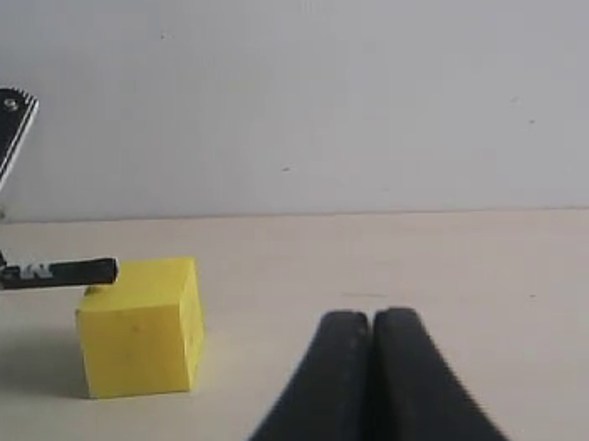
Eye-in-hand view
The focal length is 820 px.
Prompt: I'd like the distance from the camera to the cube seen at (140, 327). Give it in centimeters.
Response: 46.6 centimeters.

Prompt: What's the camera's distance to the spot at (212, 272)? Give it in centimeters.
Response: 62.0 centimeters.

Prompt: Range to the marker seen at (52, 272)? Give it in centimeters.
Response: 47.3 centimeters.

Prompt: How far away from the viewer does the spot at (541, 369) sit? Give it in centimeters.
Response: 47.5 centimeters.

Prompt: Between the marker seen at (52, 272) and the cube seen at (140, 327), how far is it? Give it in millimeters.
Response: 58 millimeters.

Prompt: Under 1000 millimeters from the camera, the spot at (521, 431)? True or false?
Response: True.

